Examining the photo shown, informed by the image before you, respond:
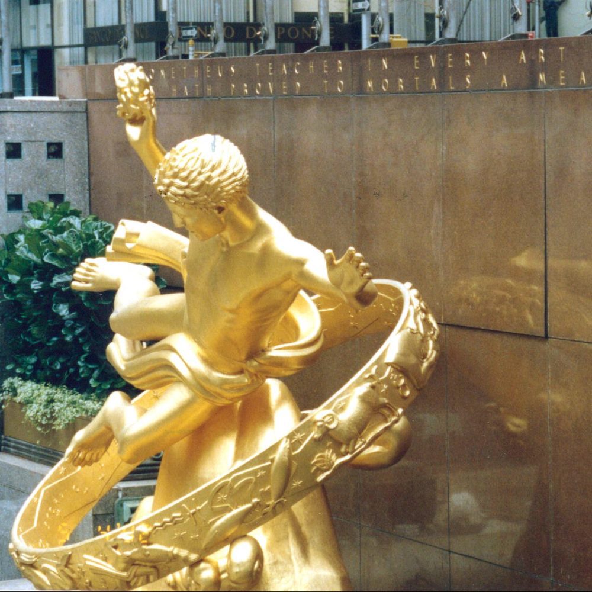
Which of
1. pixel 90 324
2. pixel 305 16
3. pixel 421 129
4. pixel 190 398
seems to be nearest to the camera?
pixel 190 398

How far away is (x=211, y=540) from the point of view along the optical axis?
6281 millimetres

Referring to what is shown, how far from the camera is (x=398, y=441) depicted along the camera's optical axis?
691 cm

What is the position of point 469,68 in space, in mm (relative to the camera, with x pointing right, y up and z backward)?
(1028, 1343, -8383)

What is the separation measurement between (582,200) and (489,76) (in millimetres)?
1001

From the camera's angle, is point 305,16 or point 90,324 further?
point 305,16

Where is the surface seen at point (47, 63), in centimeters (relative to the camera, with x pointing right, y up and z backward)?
(-297, 279, -1695)

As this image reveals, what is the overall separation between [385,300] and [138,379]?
4.46 feet

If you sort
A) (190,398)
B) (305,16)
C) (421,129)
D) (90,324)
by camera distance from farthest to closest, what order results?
(305,16)
(90,324)
(421,129)
(190,398)

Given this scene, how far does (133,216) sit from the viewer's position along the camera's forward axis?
11523 millimetres

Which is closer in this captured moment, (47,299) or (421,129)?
(421,129)

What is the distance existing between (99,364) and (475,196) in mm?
3725

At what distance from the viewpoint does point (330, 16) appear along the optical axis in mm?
12266

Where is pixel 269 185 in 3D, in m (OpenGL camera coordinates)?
(-0.19, 0.78, -9.97)

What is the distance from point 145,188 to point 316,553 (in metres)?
5.41

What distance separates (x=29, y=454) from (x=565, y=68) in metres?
5.51

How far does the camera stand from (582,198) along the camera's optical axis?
25.6 ft

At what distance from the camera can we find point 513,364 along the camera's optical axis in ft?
27.2

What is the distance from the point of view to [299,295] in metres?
6.84

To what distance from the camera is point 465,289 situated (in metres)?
8.51

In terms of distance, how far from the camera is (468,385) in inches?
338

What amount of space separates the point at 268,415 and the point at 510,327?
2133 millimetres

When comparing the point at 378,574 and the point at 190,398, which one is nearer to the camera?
the point at 190,398
